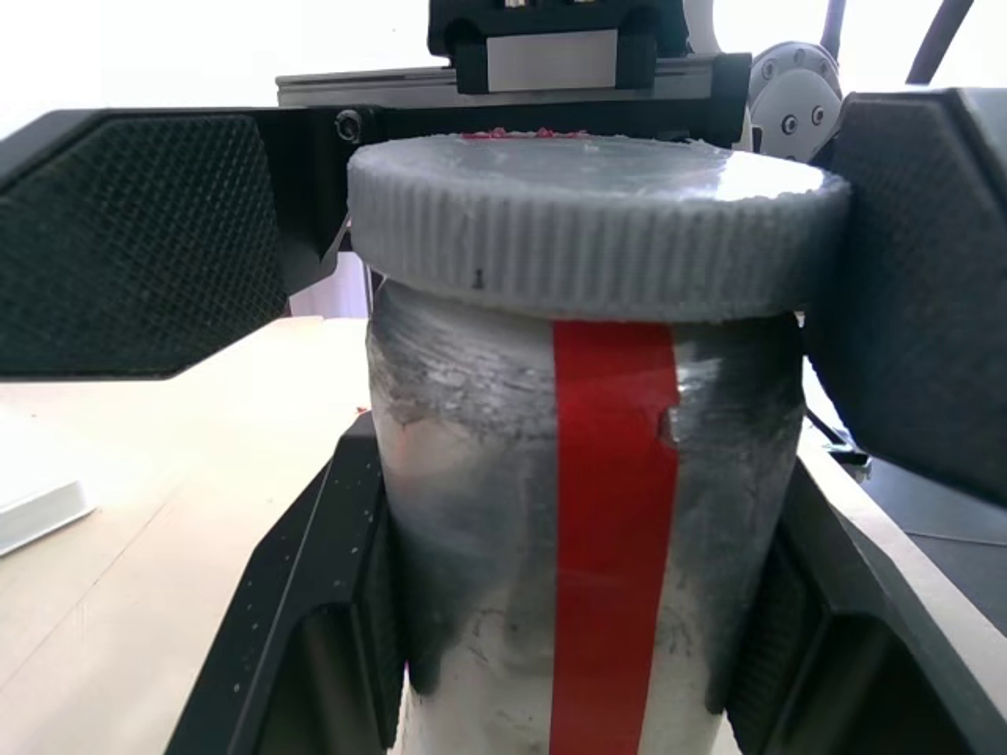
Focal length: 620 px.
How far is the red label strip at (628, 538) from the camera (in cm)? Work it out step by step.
Real span: about 1.0 cm
Edges: (558, 538), (670, 539)
Apparent span = sqrt((670 - 558)^2 + (539 - 538)^2) = 112 px
Depth = focal length * real span / apparent span = 620 * 1.0 / 112 = 5.5 cm
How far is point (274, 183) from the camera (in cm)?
7.3
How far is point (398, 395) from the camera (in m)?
0.060
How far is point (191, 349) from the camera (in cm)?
6.2
